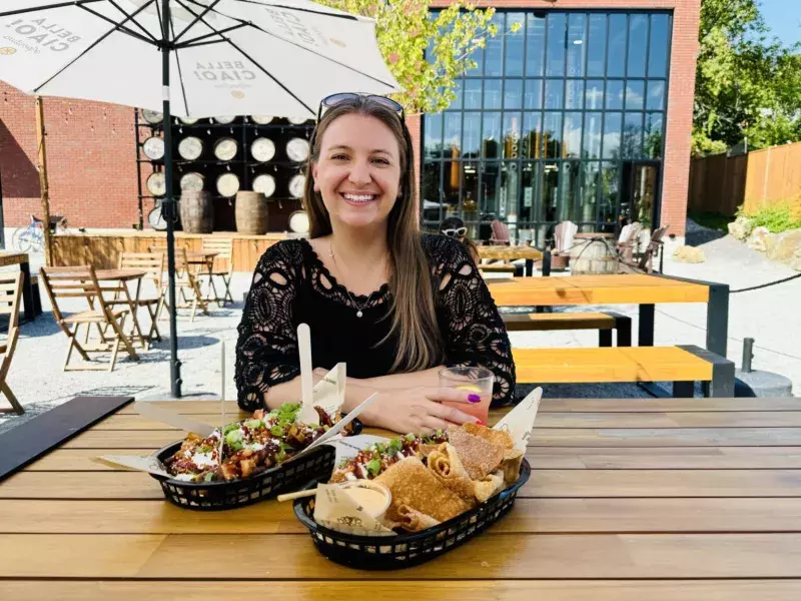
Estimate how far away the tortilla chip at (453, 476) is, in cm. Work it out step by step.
Opposite edges: (429, 451), (474, 501)
Real span ≈ 10.1 cm
Span in the image = √((474 - 429)² + (501 - 451)²) = 67 px
Focal length ≈ 620 px
Depth = focal length × real span / span in the image = 620 × 10.1 / 67 = 93.5 cm
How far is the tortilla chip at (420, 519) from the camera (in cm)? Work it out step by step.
Opposite edges: (397, 508), (438, 524)
Real span ≈ 5.9 cm
Span in the image = √((438 - 397)² + (524 - 508)²) = 44 px
Depth = focal length × real span / span in the image = 620 × 5.9 / 44 = 83.1 cm
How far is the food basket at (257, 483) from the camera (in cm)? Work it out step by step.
Opposite edges: (152, 475), (329, 476)
Real span ≈ 29.4 cm
Span in the image = √((329 - 152)² + (476 - 475)²) = 177 px
Depth = focal length × real span / span in the image = 620 × 29.4 / 177 = 103.0 cm
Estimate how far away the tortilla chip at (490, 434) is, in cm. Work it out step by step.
Opposite edges: (462, 426), (513, 444)
Real span ≈ 9.2 cm
Span in the image = √((513 - 462)² + (444 - 426)²) = 54 px
Depth = focal length × real span / span in the image = 620 × 9.2 / 54 = 105.6 cm
